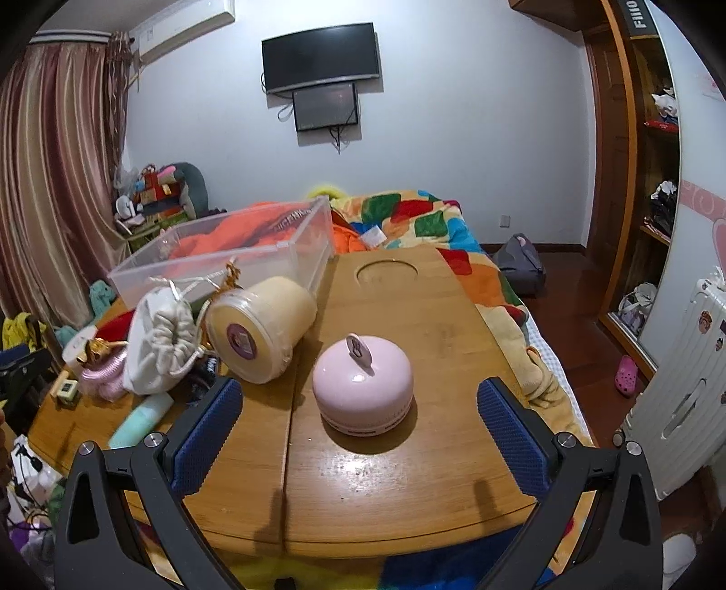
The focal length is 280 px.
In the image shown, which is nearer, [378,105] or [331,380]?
[331,380]

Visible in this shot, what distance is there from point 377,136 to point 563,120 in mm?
1485

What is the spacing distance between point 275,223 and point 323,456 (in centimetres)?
30.5

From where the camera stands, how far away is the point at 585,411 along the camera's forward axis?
2.444ft

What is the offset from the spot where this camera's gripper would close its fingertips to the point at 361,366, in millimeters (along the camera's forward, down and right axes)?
(21, -1, 1)

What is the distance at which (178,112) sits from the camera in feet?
4.638

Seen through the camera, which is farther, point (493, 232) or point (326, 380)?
point (493, 232)

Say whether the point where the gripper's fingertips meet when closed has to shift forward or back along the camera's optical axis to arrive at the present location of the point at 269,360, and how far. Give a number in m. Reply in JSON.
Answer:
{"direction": "forward", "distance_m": 0.039}

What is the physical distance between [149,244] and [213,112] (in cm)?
184.9

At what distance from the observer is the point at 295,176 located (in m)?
1.737

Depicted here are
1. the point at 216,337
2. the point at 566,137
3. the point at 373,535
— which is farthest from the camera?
the point at 566,137

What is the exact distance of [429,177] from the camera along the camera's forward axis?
1.720 metres

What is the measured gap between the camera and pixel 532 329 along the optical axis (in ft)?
1.663

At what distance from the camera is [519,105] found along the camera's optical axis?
135.8 centimetres

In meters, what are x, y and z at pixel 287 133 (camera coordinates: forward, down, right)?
(1.576, -1.114, -0.463)

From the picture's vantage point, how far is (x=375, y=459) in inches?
5.58

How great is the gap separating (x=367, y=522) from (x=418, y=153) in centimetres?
191.4

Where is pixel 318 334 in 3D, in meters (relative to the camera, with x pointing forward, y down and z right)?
(0.240, 0.028, -0.034)

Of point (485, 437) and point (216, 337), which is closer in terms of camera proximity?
point (485, 437)

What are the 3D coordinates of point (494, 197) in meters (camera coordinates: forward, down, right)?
(1.760, -0.756, 0.992)

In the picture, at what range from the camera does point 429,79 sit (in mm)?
1347

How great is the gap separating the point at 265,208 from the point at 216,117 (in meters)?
1.847

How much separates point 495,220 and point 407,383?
2.084 m

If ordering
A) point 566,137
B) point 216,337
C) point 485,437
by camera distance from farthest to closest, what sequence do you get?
1. point 566,137
2. point 216,337
3. point 485,437

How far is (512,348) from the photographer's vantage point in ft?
1.085

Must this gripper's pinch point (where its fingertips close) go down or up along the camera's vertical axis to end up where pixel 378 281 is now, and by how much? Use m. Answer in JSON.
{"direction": "up", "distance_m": 0.058}

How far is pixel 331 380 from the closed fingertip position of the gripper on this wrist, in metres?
0.025
